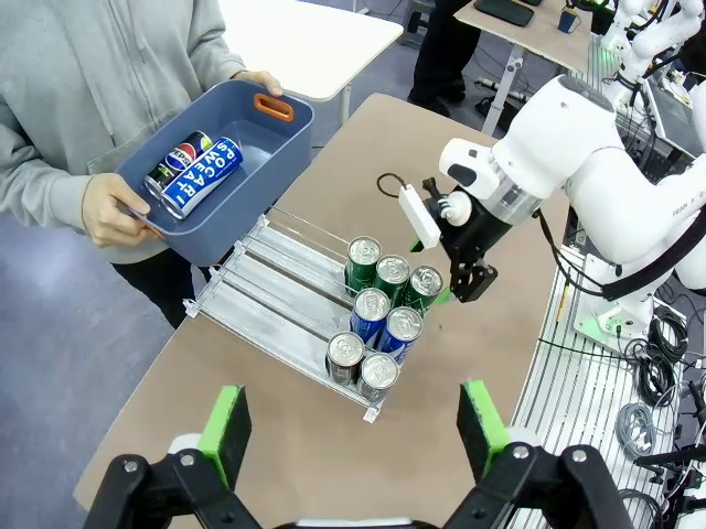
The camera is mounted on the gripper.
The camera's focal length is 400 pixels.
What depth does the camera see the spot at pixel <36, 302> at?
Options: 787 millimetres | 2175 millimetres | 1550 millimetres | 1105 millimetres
1550 millimetres
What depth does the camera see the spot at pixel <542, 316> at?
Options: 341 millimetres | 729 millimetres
729 millimetres
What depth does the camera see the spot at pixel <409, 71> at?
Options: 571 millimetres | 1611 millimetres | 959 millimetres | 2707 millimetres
2707 millimetres
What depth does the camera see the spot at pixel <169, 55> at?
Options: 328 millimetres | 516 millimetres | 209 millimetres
516 millimetres
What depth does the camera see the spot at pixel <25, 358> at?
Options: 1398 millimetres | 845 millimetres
1398 millimetres
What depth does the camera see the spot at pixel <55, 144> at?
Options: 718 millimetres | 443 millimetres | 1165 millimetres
443 millimetres
